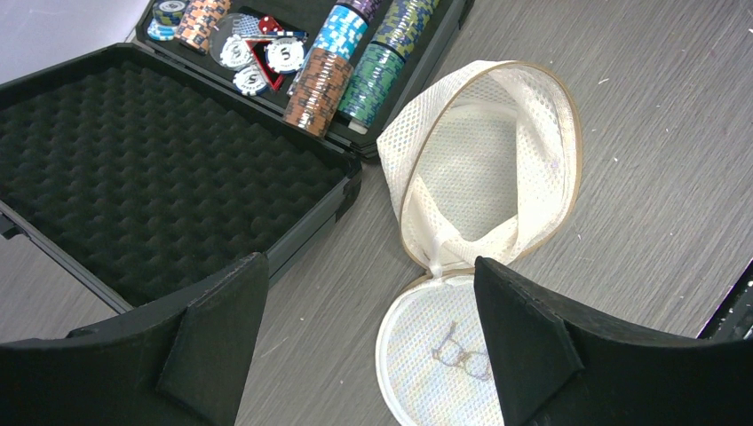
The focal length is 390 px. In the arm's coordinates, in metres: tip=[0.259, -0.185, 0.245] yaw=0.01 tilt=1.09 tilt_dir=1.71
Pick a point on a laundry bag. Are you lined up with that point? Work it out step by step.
Laundry bag: pixel (479, 144)
Going straight down, the gripper lands at: (431, 279)
Error right in the image ≈ 0.051 m
Error up in the image ≈ 0.130 m
Image right, in the arm's axes = (cos(yaw), sin(yaw)) = (cos(0.01), sin(0.01)) = (1.000, 0.010)
Image up, in the arm's axes = (-sin(yaw), cos(yaw)) = (-0.010, 1.000)
Move = error right * image right + error up * image up = 0.051 * (1.000, 0.010) + 0.130 * (-0.010, 1.000) = (0.050, 0.131) m
Goal = tip + move = (0.259, -0.185) + (0.050, 0.131) = (0.309, -0.054) m
Distance to move = sqrt(0.050^2 + 0.131^2) = 0.140 m
Lined up (within 0.02 m)? 0.140 >= 0.02, so no
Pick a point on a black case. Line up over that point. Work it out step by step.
Black case: pixel (170, 193)
Going straight down, the gripper lands at: (431, 279)
Error right in the image ≈ -0.207 m
Error up in the image ≈ 0.072 m
Image right, in the arm's axes = (cos(yaw), sin(yaw)) = (cos(0.01), sin(0.01)) = (1.000, 0.010)
Image up, in the arm's axes = (-sin(yaw), cos(yaw)) = (-0.010, 1.000)
Move = error right * image right + error up * image up = -0.207 * (1.000, 0.010) + 0.072 * (-0.010, 1.000) = (-0.208, 0.070) m
Goal = tip + move = (0.259, -0.185) + (-0.208, 0.070) = (0.051, -0.115) m
Distance to move = sqrt((-0.208)^2 + 0.070^2) = 0.219 m
Lined up already (within 0.02 m)? 0.219 >= 0.02, so no
